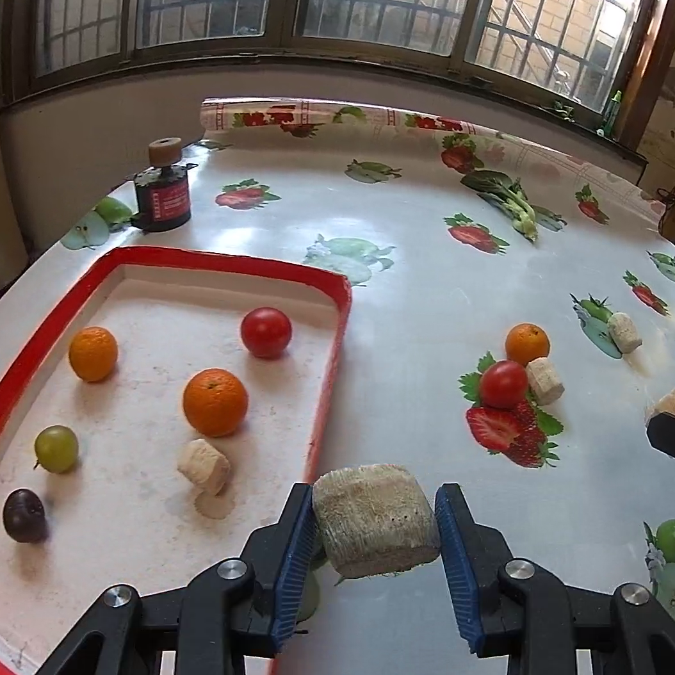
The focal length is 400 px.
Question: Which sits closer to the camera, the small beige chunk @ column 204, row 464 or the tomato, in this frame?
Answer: the small beige chunk

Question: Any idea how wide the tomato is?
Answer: 3.3 cm

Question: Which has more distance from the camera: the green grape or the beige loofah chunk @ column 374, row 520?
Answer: the green grape

